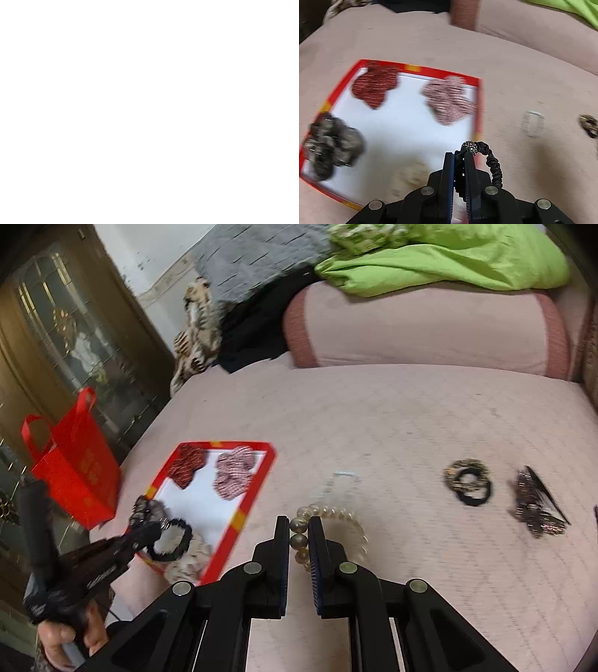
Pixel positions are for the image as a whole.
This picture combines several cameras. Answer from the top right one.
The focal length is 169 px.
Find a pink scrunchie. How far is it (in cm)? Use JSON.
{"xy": [449, 100], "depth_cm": 26.3}
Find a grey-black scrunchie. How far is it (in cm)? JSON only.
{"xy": [332, 144], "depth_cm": 16.7}
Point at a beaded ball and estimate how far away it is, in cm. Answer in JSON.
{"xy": [470, 147], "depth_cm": 12.8}
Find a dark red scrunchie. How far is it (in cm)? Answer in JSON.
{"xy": [374, 86], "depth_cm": 25.2}
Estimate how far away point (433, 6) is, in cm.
54.2
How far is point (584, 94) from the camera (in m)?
0.405
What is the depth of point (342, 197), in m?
0.164
